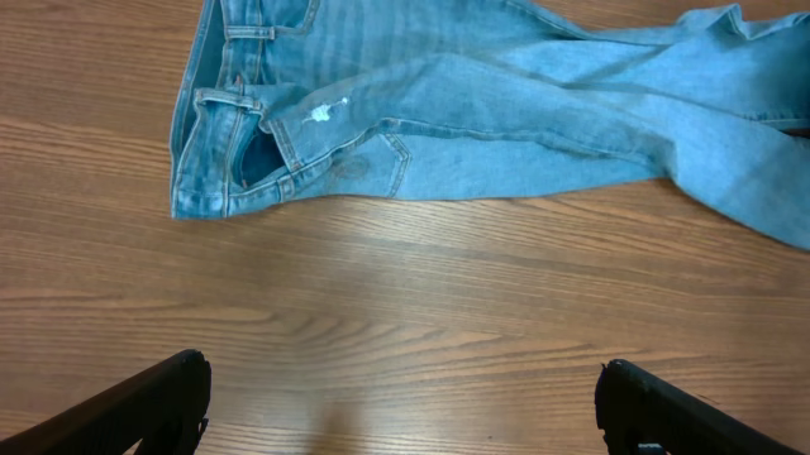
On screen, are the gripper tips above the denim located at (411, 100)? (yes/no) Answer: No.
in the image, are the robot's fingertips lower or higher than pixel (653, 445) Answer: Higher.
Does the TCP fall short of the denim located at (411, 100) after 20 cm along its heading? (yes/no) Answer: Yes.
